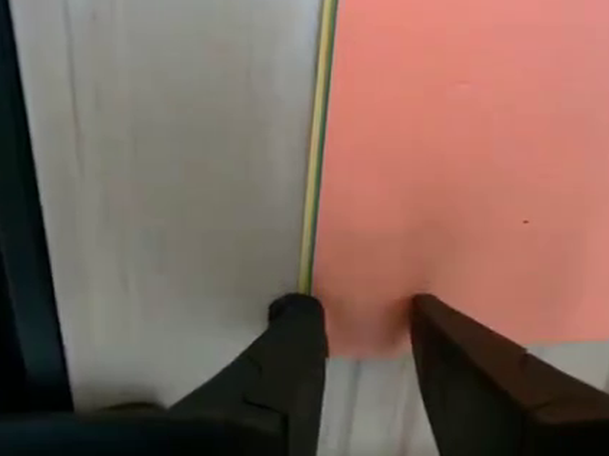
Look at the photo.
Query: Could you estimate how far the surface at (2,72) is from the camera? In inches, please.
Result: From the viewpoint of this photo, the surface at (2,72) is 3.0 inches away.
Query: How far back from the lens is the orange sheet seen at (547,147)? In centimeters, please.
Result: Along the camera's viewing axis, the orange sheet seen at (547,147) is 9.8 centimeters out.
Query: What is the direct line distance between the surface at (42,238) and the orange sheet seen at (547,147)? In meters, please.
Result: The Euclidean distance from the surface at (42,238) to the orange sheet seen at (547,147) measures 0.103 meters.
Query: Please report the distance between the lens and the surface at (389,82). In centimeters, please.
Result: The surface at (389,82) is at a depth of 8.4 centimeters.
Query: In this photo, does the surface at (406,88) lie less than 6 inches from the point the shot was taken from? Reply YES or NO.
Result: YES.
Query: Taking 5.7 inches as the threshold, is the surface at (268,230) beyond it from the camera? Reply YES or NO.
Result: NO.
